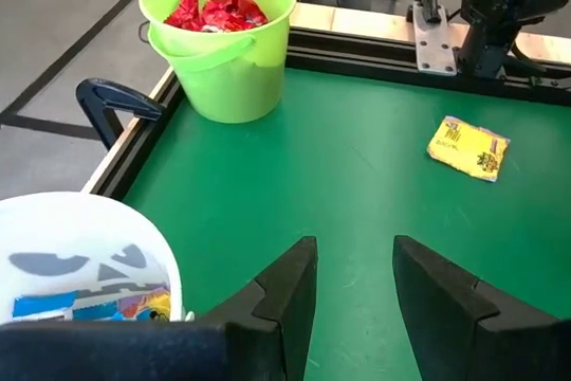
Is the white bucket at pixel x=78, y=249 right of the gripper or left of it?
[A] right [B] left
[B] left
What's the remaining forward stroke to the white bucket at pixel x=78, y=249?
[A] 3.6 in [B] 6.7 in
[A] 3.6 in
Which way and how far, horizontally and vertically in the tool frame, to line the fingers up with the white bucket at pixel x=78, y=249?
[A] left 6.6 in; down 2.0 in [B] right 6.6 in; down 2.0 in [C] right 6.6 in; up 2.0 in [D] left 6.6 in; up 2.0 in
[A] left 6.6 in; down 2.0 in
